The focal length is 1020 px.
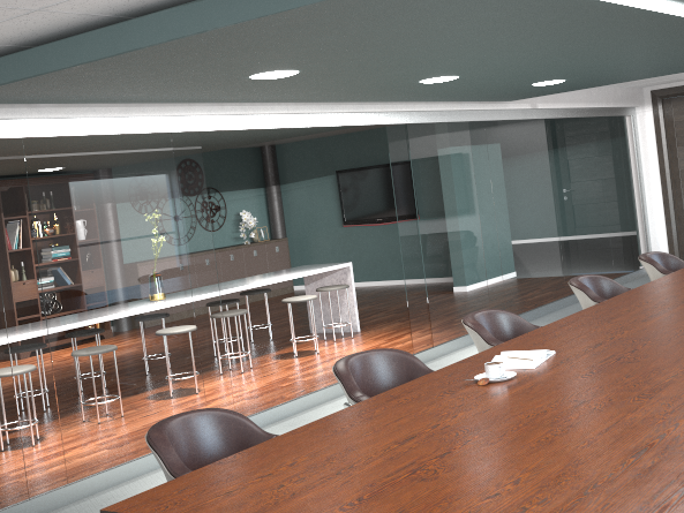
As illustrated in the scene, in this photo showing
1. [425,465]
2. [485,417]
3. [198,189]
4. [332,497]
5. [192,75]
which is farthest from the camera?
[198,189]

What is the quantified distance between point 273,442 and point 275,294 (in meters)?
11.9

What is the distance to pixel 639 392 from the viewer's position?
10.0 feet

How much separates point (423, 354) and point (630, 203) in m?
4.75

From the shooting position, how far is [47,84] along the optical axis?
14.7ft

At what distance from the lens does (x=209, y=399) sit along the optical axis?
616cm

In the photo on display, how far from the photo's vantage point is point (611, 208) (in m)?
11.2

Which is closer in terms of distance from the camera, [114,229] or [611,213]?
[114,229]

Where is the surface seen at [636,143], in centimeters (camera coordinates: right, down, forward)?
(346, -133, 1193)

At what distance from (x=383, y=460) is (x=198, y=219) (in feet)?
12.2

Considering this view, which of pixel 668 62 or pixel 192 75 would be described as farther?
pixel 668 62

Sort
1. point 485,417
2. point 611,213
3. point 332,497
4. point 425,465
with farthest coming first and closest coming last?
point 611,213 > point 485,417 > point 425,465 > point 332,497

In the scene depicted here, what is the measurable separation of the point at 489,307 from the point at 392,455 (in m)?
6.30

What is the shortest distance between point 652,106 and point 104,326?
8370mm

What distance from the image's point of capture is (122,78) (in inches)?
181

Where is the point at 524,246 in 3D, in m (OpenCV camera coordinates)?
(1.70, -0.10, 9.50)

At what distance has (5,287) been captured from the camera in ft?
16.6

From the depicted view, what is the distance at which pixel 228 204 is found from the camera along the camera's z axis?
1485cm

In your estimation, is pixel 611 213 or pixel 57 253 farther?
pixel 611 213

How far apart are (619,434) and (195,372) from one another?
3.78 metres

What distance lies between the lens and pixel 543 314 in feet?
31.8

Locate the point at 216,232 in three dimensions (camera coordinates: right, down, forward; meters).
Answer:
(-1.79, -0.35, 14.61)

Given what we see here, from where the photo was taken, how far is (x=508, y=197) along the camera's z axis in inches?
366
